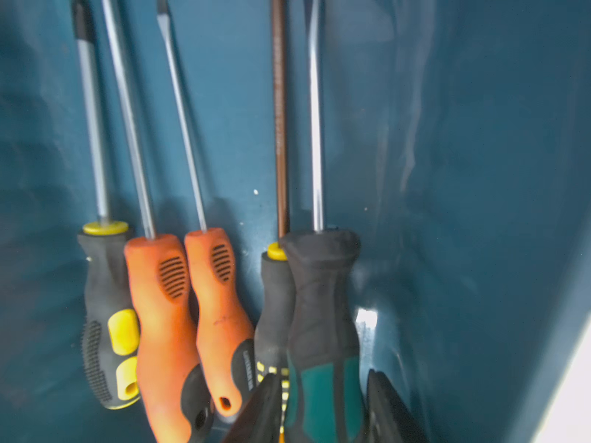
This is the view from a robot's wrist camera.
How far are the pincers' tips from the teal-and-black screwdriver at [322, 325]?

About 3.2 centimetres straight-line.

